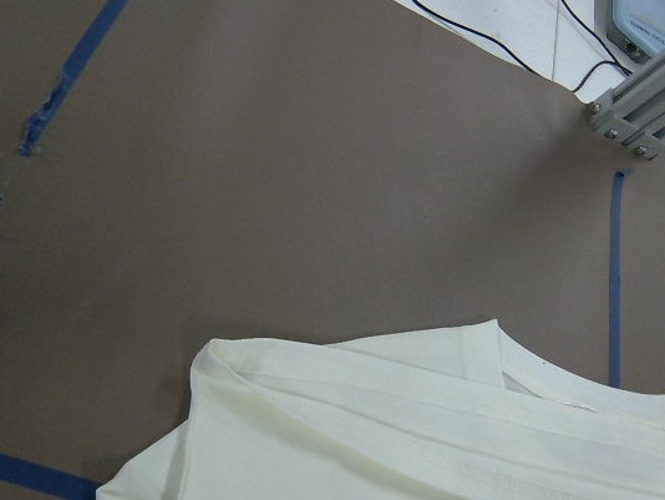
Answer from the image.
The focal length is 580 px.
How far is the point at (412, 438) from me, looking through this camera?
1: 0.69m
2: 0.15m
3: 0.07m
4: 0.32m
4: 0.32m

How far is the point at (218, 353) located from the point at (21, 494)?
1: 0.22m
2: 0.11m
2: 0.11m

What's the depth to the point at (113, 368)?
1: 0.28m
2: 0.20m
1: 0.28m

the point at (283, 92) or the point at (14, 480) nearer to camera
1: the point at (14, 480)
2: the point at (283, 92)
1: the point at (14, 480)

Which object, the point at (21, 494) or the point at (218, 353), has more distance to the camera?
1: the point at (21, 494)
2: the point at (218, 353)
2: the point at (218, 353)

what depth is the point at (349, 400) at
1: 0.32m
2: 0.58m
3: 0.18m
1: 0.32m

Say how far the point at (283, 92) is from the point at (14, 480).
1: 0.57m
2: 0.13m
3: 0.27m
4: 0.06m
3: 0.27m

